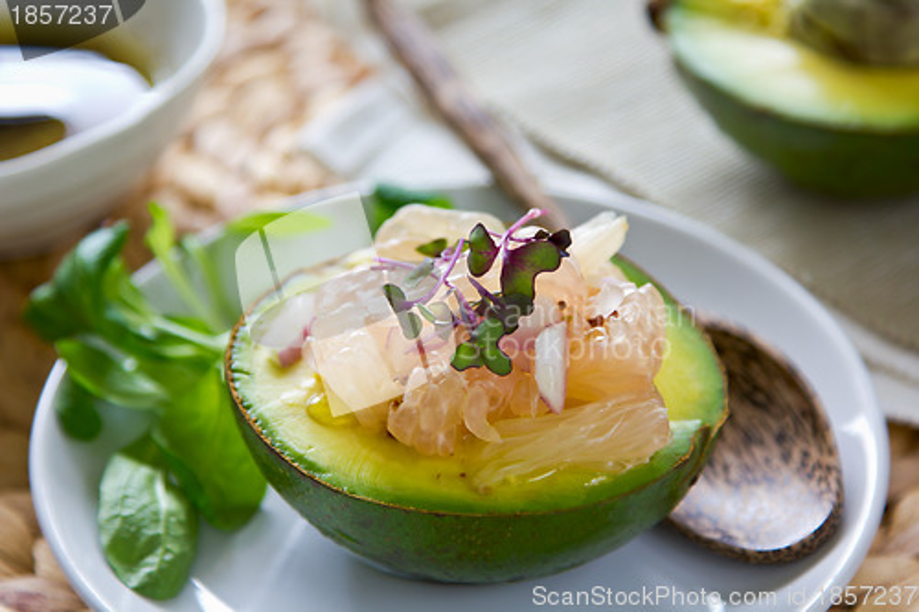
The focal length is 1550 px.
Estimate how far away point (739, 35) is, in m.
0.45
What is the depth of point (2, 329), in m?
0.42
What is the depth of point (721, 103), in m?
0.44
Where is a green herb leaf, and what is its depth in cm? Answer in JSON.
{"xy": [146, 522], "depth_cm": 33.6}
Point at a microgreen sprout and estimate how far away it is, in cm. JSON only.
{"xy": [487, 304], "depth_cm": 30.7}
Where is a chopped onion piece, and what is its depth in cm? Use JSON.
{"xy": [552, 366], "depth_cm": 29.8}
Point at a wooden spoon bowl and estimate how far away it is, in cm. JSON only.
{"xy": [765, 462], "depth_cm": 35.2}
